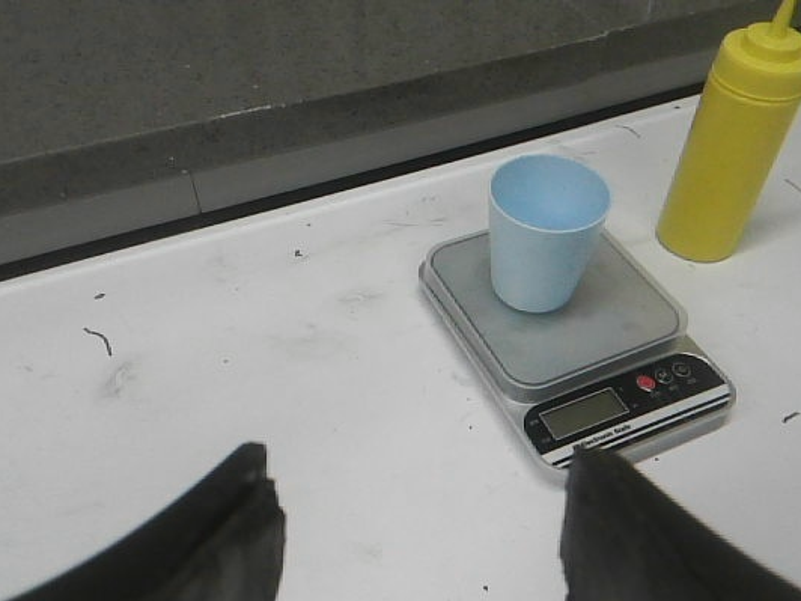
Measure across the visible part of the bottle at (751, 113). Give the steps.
Actual size ≈ 6.4 cm
Edges: (705, 86), (785, 133)
Size in pixels = √((785 - 705)² + (133 - 86)²) = 93 px
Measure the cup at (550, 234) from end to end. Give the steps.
Actual size ≈ 9.9 cm
Edges: (550, 155), (550, 311)
Size in pixels = 311 - 155 = 156 px
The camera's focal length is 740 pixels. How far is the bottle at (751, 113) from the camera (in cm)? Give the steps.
Depth = focal length · actual size / size in pixels = 740 · 6.4 / 93 = 50.9 cm
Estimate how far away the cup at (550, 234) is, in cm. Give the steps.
Depth = focal length · actual size / size in pixels = 740 · 9.9 / 156 = 47.0 cm
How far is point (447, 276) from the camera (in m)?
0.516
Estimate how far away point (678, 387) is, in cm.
47.6
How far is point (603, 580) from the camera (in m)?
0.103
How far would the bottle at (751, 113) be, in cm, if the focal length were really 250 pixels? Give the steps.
Depth = focal length · actual size / size in pixels = 250 · 6.4 / 93 = 17.2 cm
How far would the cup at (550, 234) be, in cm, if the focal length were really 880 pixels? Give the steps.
Depth = focal length · actual size / size in pixels = 880 · 9.9 / 156 = 55.8 cm
